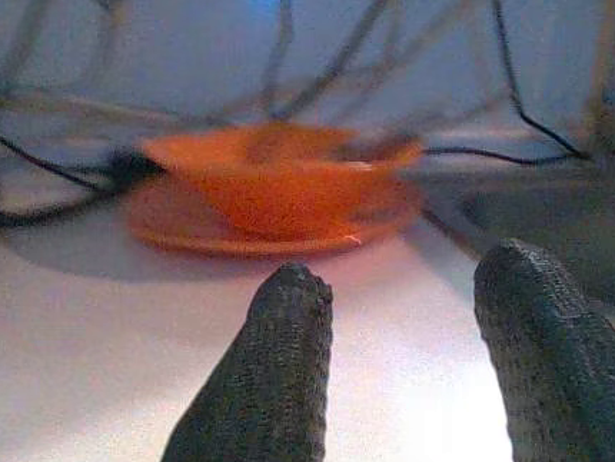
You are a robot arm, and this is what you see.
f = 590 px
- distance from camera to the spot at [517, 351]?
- ~80 mm
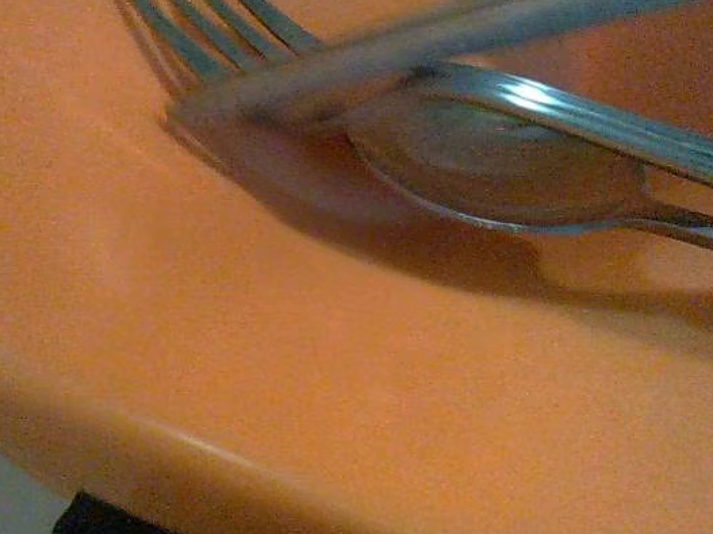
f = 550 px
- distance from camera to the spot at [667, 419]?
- ~73 mm
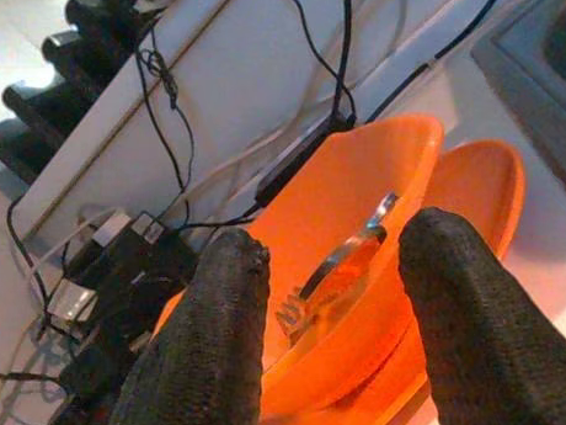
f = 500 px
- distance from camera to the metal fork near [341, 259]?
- ~183 mm
